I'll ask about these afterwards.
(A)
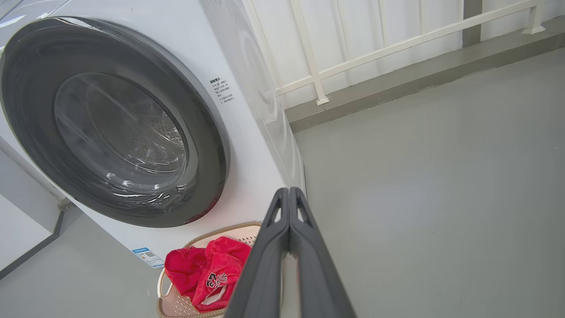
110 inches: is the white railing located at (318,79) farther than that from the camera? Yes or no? no
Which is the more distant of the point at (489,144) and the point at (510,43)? point at (510,43)
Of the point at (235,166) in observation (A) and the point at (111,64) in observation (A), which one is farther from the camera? point at (235,166) in observation (A)
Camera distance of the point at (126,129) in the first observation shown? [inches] 20.1
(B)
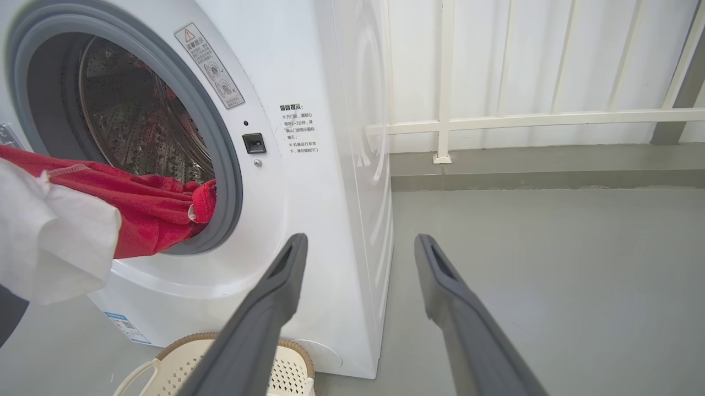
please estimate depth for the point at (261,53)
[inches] 8.8
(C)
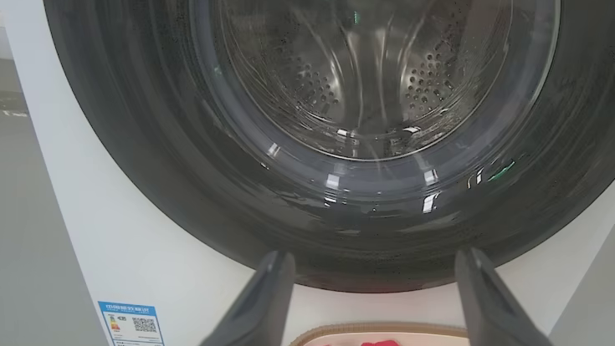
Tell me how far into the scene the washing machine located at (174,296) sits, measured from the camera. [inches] 19.5
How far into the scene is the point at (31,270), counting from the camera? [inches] 28.7
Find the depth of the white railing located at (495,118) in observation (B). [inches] 37.5
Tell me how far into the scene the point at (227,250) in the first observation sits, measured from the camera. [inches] 22.1
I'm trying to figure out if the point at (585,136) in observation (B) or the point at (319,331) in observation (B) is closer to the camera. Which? point at (319,331) in observation (B)
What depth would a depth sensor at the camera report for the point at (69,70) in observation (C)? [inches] 13.0
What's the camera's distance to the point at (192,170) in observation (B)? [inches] 26.1
